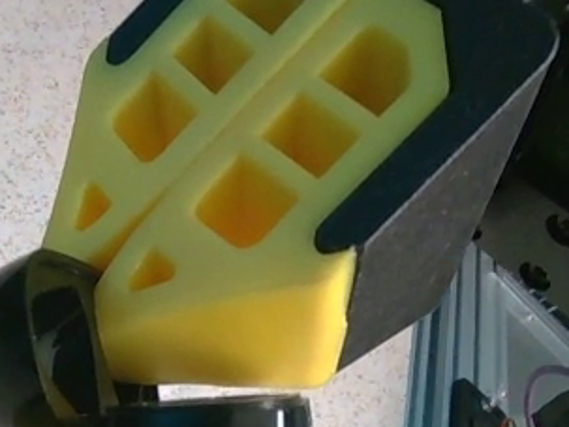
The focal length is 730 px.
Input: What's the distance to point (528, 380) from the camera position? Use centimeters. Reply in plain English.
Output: About 75.0 centimetres.
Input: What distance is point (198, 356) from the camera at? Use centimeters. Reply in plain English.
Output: It's 9.5 centimetres away.
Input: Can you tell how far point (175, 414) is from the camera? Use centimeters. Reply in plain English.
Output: Maybe 6.1 centimetres.
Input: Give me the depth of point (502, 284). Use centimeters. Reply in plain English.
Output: Close to 81.7 centimetres.
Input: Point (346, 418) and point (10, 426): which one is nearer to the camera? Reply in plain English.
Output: It's point (10, 426).
